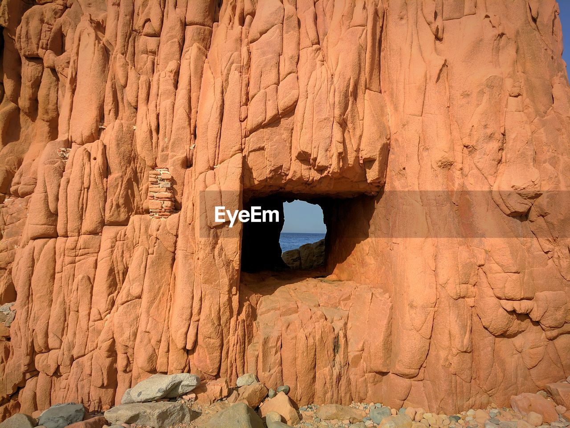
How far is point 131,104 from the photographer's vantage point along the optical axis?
5.98m

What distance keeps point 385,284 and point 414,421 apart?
249cm

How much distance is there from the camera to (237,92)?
593cm

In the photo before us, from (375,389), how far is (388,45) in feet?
24.4

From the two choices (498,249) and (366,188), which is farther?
(366,188)

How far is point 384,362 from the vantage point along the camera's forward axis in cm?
594

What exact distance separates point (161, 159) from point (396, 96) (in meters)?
5.15

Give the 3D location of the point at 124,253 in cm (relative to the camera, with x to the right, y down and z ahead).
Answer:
(-301, 74, 554)

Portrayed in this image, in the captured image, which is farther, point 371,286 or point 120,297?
point 371,286

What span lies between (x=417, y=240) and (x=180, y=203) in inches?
192

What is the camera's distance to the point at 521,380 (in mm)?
5723

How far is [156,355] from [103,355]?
0.89 m

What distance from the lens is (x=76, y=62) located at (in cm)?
591

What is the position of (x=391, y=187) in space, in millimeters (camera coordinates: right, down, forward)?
(2383, -582, 6609)

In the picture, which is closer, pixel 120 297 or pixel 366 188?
pixel 120 297

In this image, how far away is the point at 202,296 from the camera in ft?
18.2

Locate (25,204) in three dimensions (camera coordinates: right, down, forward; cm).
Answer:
(-526, -19, 600)

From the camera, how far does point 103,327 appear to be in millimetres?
5285

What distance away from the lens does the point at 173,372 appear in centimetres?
533

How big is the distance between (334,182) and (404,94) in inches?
94.0

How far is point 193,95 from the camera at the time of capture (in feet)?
19.9
